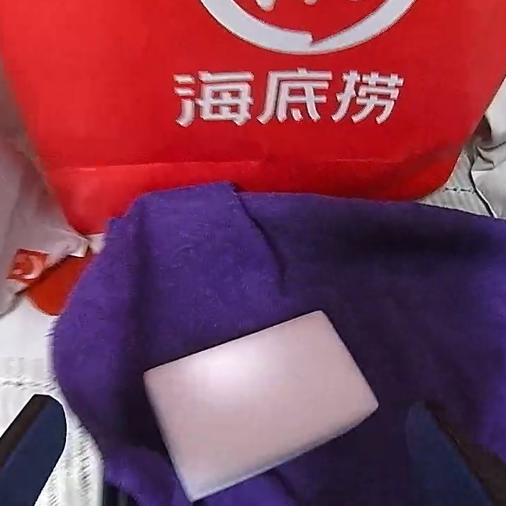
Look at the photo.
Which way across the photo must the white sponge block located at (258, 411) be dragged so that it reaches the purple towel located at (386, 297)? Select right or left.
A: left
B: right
B

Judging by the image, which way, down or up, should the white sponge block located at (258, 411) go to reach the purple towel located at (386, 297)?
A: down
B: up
B

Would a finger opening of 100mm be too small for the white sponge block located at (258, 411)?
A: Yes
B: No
B

